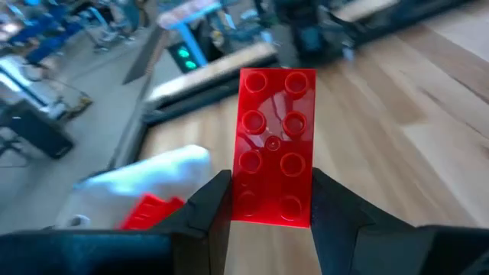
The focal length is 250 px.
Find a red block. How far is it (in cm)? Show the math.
Position in the image: (272, 166)
Opposite edges: (270, 223), (276, 68)
Span in the image = √((276 - 270)² + (223 - 68)²) = 155 px
Actual span ≈ 6.0 cm
Distance from the camera = focal length × actual span / span in the image = 250 × 6.0 / 155 = 9.7 cm
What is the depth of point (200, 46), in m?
1.483
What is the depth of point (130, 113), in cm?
277.1
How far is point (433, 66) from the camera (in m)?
0.332
